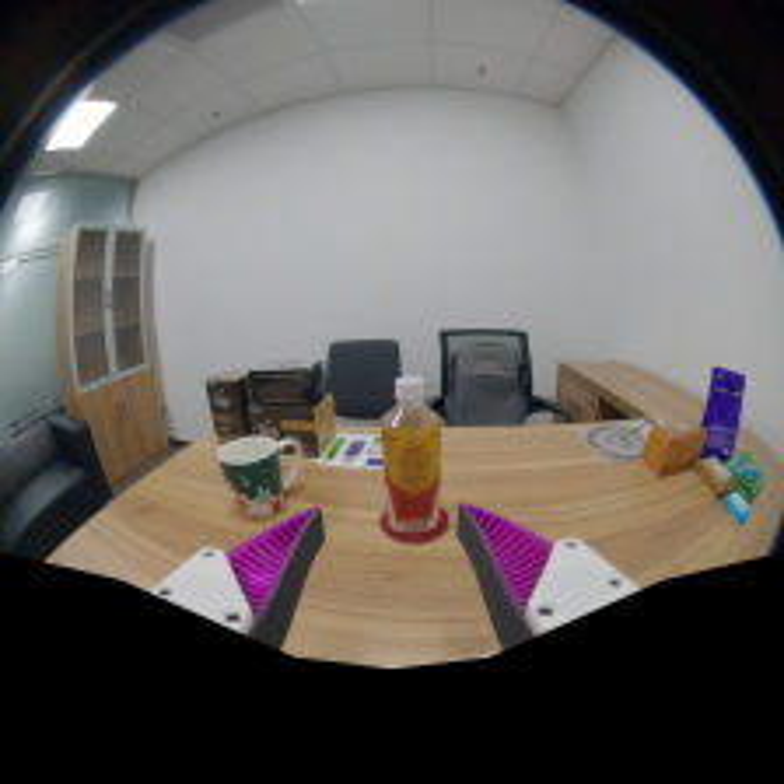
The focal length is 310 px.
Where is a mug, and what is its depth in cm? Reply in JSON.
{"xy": [250, 467], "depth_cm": 33.4}
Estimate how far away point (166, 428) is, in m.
1.952
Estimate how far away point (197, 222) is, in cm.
150.7
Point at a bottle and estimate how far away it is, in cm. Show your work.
Pixel: (411, 432)
Edges: (386, 456), (439, 456)
Apparent span = 439 − 386 = 53 px
Physical span ≈ 5.1 cm
Distance = focal length × physical span ÷ apparent span = 310 × 5.1 ÷ 53 = 29.8 cm
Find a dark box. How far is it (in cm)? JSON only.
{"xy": [225, 393], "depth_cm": 53.8}
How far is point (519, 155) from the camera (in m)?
1.289
